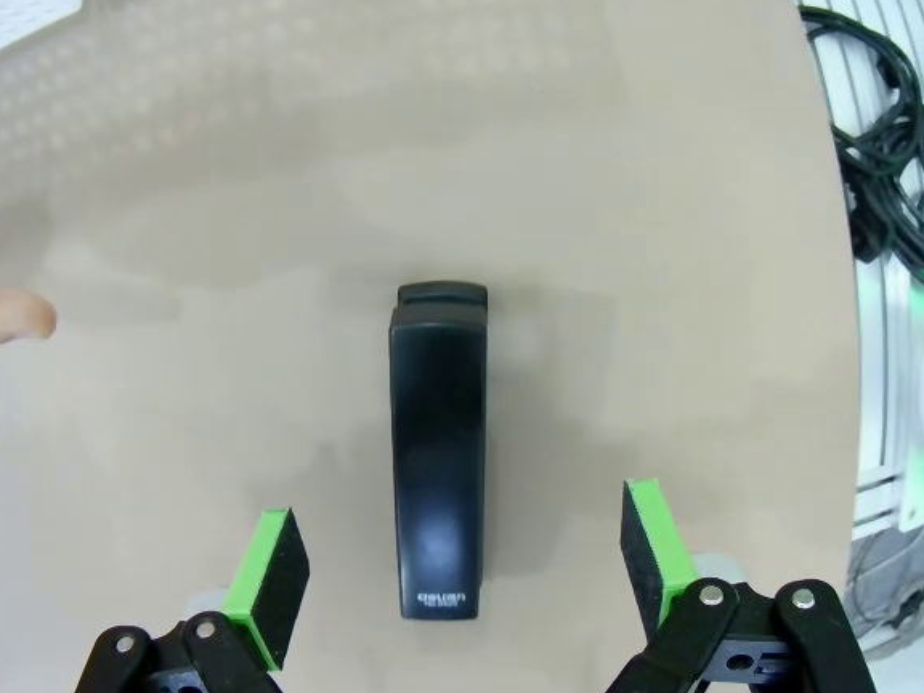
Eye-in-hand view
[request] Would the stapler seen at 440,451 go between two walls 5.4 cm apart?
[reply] yes
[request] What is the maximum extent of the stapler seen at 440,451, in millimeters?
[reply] about 120 mm
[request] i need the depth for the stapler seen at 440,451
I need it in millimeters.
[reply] about 171 mm
